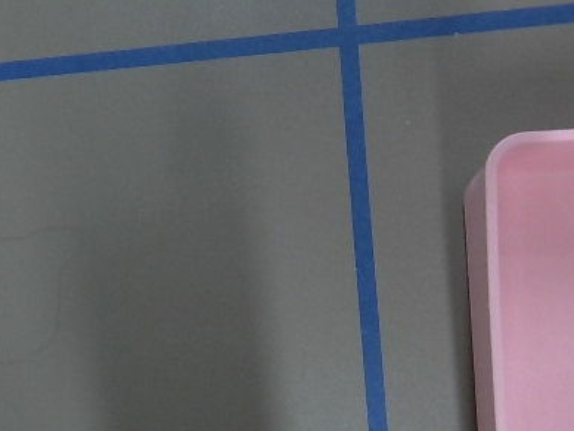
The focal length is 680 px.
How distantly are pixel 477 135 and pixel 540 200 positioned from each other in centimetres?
4.7

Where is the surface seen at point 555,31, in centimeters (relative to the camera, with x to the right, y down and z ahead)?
(14.0, -9.6, 35.8)

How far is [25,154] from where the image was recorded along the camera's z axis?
1.247 ft

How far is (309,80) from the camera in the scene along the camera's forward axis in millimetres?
368

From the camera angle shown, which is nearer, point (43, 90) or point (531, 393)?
point (531, 393)

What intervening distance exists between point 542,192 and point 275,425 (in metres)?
0.188

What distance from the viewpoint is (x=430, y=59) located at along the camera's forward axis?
1.192ft

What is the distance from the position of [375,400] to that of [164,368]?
11.6 cm

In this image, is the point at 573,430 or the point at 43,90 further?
the point at 43,90

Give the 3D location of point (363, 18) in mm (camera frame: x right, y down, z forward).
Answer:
(41, -105, 366)

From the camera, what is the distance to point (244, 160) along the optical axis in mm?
371

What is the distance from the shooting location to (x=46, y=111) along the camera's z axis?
0.380 m

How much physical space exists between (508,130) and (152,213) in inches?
7.69

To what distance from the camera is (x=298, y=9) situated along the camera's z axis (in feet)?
1.211

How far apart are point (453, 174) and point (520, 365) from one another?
4.15 inches

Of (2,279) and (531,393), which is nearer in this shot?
(531,393)

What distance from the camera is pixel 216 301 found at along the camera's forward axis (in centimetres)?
37.1

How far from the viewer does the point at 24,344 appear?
0.379 m

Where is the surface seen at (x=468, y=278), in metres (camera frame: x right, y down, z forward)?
(0.094, 0.032, 0.352)

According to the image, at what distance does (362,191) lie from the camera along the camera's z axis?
0.365 meters
